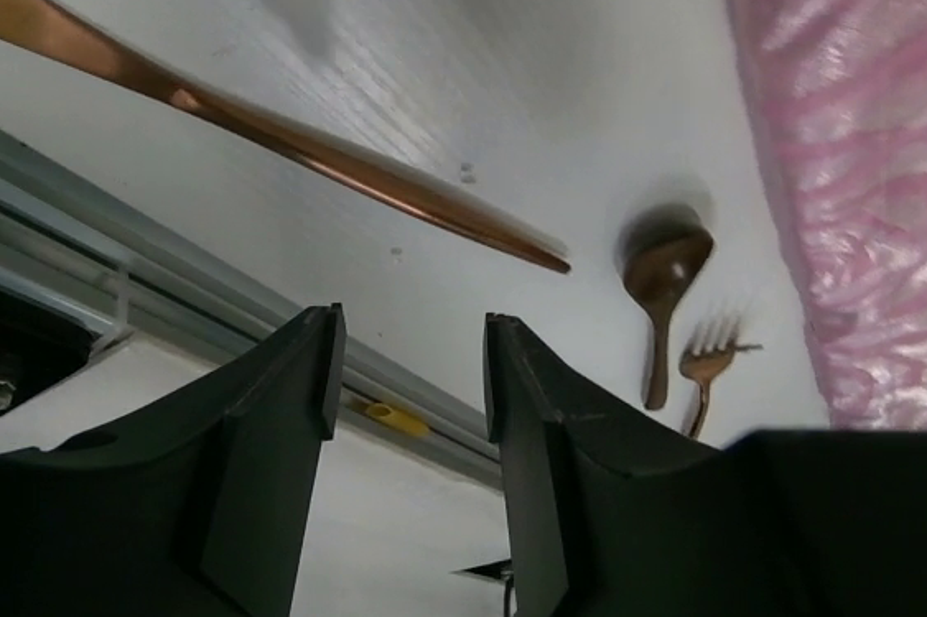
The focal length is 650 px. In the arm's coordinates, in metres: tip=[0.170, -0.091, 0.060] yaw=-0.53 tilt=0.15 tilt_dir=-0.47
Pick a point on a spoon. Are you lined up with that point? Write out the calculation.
Spoon: at (670, 249)
Spot straight below the gripper: (384, 157)
Gap right in the image ≈ 0.091 m
Gap up in the image ≈ -0.037 m
Image right, in the arm's axes = (cos(yaw), sin(yaw)) = (cos(-0.53), sin(-0.53)) = (0.863, -0.506)
Image up, in the arm's axes = (-sin(yaw), cos(yaw)) = (0.506, 0.863)
Move = gap right · image right + gap up · image up = 0.091 · (0.863, -0.506) + (-0.037) · (0.506, 0.863) = (0.060, -0.078) m
Goal = tip + move = (0.170, -0.091) + (0.060, -0.078) = (0.230, -0.169) m
Distance to move = √(0.060² + (-0.078)²) = 0.098 m
Lined up (within 0.02 m)? 0.098 ≥ 0.02, so no
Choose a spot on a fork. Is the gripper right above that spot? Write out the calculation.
Fork: at (710, 351)
Spot straight below the gripper: (384, 157)
Gap right in the image ≈ 0.144 m
Gap up in the image ≈ -0.136 m
Image right, in the arm's axes = (cos(yaw), sin(yaw)) = (cos(-0.53), sin(-0.53)) = (0.863, -0.506)
Image up, in the arm's axes = (-sin(yaw), cos(yaw)) = (0.506, 0.863)
Move = gap right · image right + gap up · image up = 0.144 · (0.863, -0.506) + (-0.136) · (0.506, 0.863) = (0.055, -0.190) m
Goal = tip + move = (0.170, -0.091) + (0.055, -0.190) = (0.225, -0.281) m
Distance to move = √(0.055² + (-0.190)²) = 0.198 m
Lined up (within 0.02 m)? 0.198 ≥ 0.02, so no
